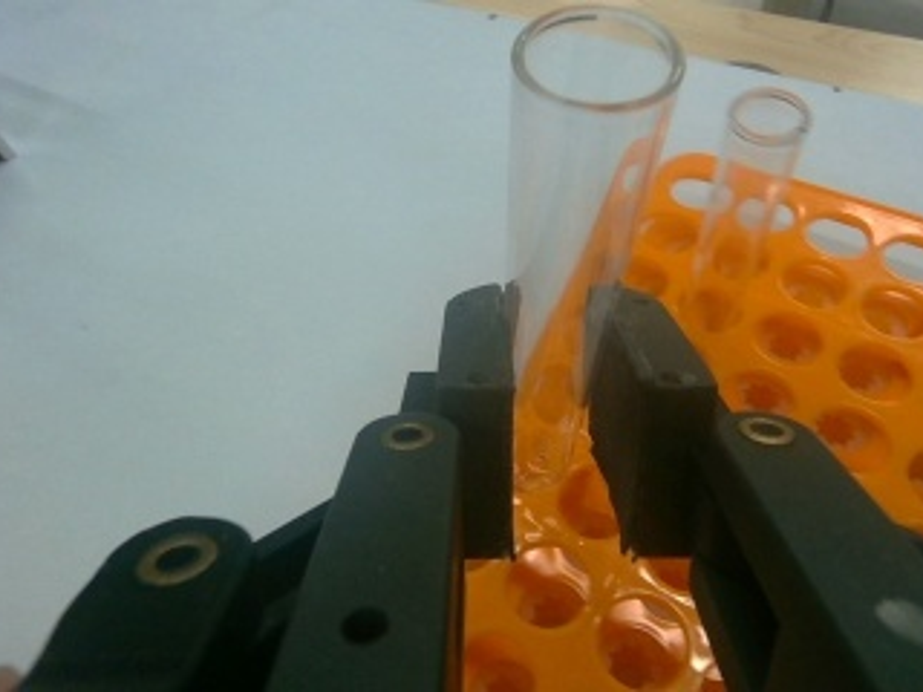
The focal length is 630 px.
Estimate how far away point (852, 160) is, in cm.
28.1
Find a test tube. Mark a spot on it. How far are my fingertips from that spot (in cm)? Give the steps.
Where the fingertips would meet: at (553, 394), depth ≈ 11.2 cm
Test tube: at (771, 113), depth ≈ 12.2 cm
Ahead = object depth - fingertip depth = 12.2 - 11.2 = 1.0 cm
Right of the fingertips ≈ 4.4 cm
Down from the fingertips ≈ -5.4 cm
Straight-line distance = √(ahead² + right² + down²) = √(1.0² + 4.4² + (-5.4)²) = 7.0 cm
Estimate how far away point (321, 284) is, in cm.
26.2
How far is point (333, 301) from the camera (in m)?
0.26
